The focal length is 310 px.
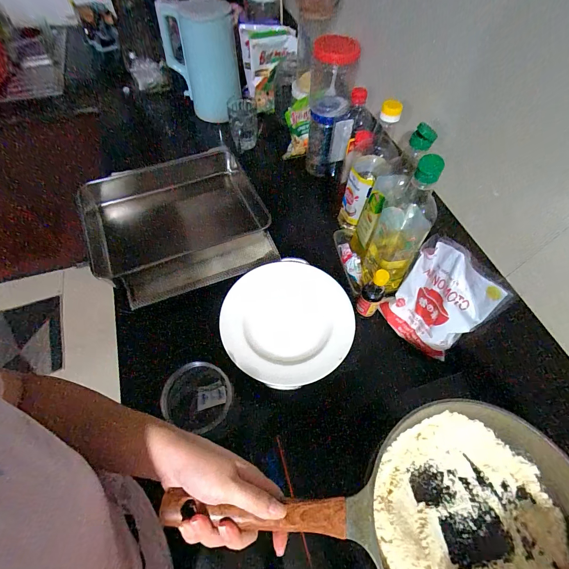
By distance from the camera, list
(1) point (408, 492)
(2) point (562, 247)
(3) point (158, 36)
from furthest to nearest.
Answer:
1. (3) point (158, 36)
2. (2) point (562, 247)
3. (1) point (408, 492)

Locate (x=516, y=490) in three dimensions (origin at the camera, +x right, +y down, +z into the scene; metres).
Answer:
(0.280, 0.249, 0.369)

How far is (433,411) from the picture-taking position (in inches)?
14.95

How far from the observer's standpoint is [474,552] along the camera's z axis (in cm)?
33.9

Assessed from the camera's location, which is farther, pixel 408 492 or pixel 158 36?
pixel 158 36

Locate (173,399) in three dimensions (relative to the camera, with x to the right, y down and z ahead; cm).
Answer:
(-18.8, 19.5, 51.7)

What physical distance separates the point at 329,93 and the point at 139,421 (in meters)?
0.729

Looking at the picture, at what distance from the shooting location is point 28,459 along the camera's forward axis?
213 mm

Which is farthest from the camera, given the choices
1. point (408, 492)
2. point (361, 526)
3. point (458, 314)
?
point (458, 314)

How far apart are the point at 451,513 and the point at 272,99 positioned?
1.090 meters

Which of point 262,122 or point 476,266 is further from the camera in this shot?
point 262,122

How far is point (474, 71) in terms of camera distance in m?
0.403

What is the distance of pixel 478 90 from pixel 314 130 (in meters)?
0.430

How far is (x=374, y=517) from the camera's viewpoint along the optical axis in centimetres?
32.5

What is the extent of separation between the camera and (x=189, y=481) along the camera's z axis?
0.281 meters

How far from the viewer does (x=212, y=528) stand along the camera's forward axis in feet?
0.906

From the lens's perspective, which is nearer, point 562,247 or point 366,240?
point 562,247

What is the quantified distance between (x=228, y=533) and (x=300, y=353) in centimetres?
25.1

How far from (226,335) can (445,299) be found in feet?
1.197

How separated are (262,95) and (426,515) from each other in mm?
1103

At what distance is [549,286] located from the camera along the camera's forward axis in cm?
42.0

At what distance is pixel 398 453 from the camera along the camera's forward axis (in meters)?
0.379

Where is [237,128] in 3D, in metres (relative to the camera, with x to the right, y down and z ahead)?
(-0.134, -0.451, 0.880)
